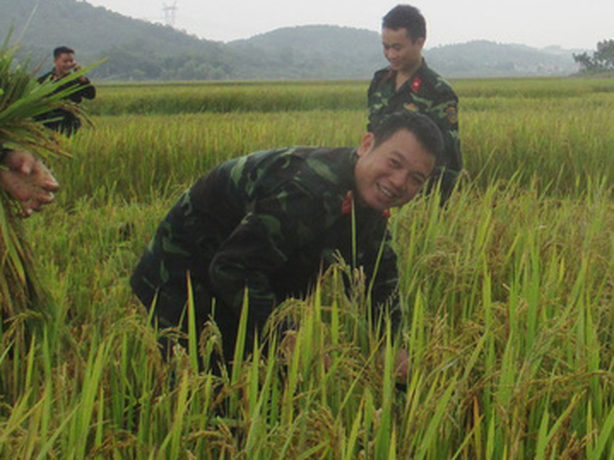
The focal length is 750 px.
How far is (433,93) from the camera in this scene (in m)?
3.80

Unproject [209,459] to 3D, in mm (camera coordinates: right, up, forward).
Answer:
(-182, -427, 1440)

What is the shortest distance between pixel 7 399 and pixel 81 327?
0.82 metres

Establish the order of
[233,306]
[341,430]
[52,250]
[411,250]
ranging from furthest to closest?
[52,250], [411,250], [233,306], [341,430]

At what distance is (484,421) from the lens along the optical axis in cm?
170

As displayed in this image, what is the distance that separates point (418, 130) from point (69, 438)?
115 centimetres

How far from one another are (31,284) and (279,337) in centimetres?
71

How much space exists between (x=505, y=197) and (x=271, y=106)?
1392 centimetres

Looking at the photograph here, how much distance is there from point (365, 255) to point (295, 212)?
0.36 meters

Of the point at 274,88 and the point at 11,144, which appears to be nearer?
the point at 11,144

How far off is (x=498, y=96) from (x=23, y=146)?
59.5 feet

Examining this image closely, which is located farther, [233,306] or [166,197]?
[166,197]

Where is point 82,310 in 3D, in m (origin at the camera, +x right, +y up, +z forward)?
(-0.89, -0.32, 3.04)

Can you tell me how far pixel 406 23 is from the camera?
12.3 ft

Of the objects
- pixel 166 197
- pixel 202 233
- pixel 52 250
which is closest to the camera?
pixel 202 233

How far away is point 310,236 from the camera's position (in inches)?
83.6

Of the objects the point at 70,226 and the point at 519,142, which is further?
the point at 519,142

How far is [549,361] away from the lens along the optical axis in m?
1.95

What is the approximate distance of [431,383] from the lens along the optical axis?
1551 mm

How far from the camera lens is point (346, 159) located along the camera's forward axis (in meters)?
2.15

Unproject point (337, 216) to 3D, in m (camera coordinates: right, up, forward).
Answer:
(0.09, 0.04, 2.16)

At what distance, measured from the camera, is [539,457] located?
1.23 m

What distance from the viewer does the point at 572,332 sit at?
1.73m
